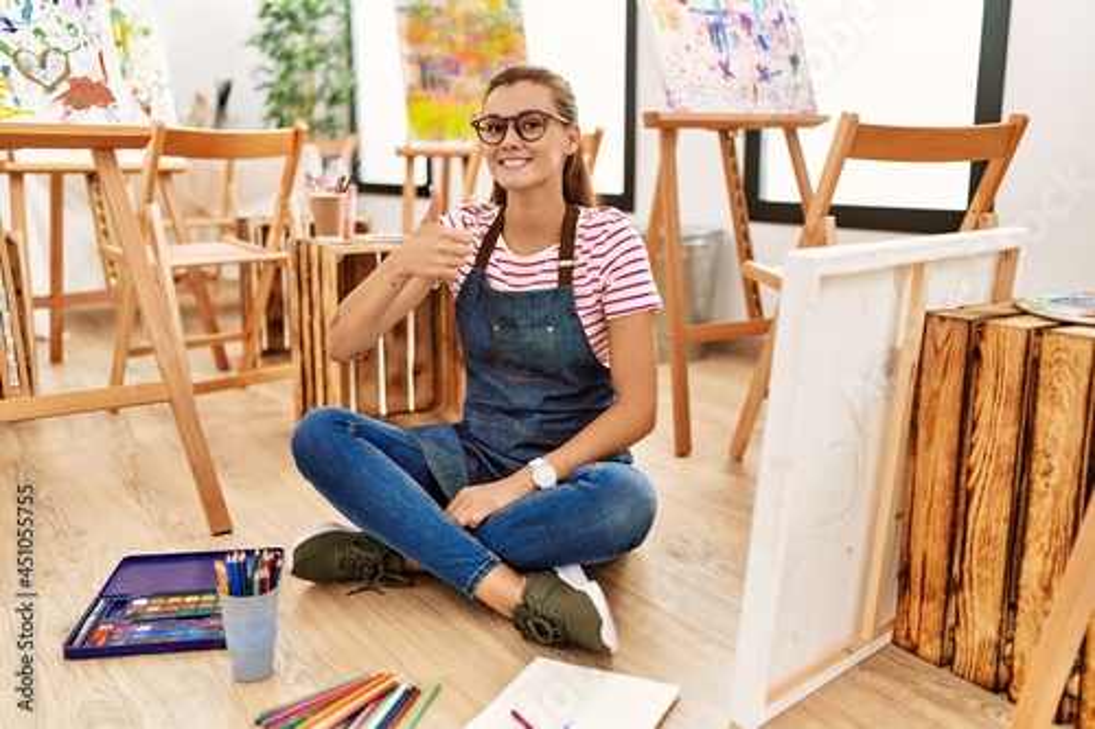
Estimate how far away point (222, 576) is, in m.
1.251
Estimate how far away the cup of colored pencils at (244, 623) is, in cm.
127.3
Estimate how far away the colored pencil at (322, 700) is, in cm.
122.5
